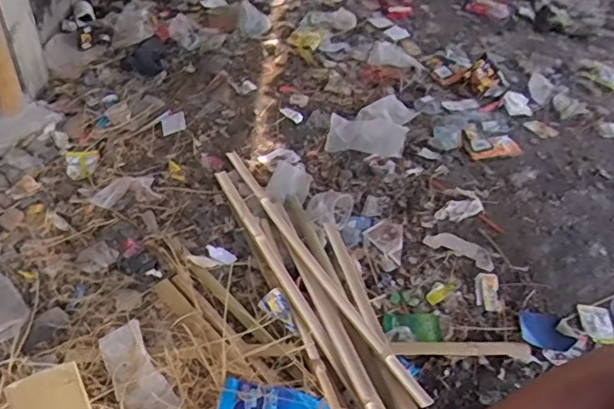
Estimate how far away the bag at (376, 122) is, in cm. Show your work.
Edge pixels: (331, 115), (416, 115)
Physical size ≈ 24.9 cm
Size in pixels = 416 - 331 = 85 px
Focal length ≈ 560 px
Distance = focal length * physical size / size in pixels = 560 * 24.9 / 85 = 164.0 cm
